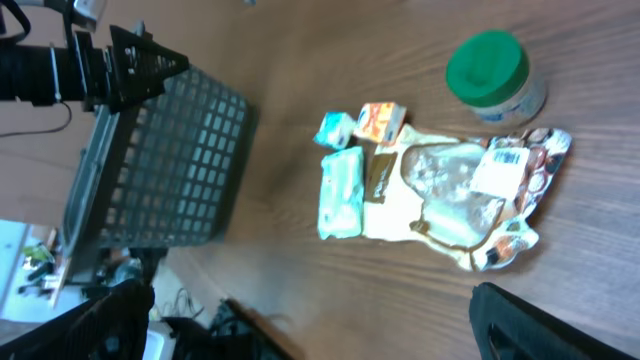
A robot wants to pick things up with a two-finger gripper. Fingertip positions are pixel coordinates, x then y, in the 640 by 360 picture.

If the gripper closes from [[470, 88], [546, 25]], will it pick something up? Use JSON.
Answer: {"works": false, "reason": "finger_hits_object"}

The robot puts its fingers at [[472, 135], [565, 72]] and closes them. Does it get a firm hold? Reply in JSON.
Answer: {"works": false, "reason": "slips"}

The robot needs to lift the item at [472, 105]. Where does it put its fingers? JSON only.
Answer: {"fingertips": [[454, 109], [537, 45]]}

